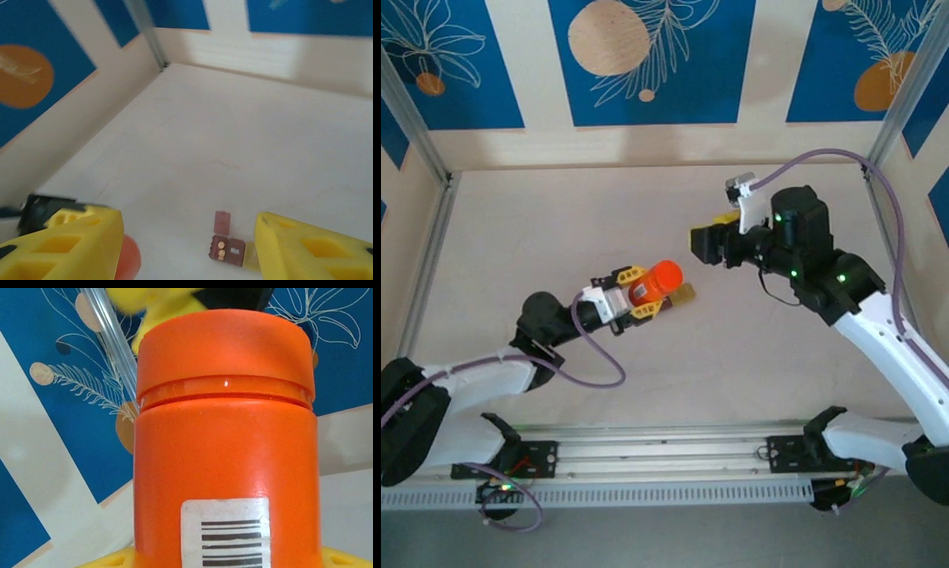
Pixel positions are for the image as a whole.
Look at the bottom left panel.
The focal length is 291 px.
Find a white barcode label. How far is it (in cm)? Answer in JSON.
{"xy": [226, 566], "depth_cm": 5.9}
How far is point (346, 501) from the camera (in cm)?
54.0
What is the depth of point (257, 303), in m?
0.182
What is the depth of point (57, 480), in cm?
60.2
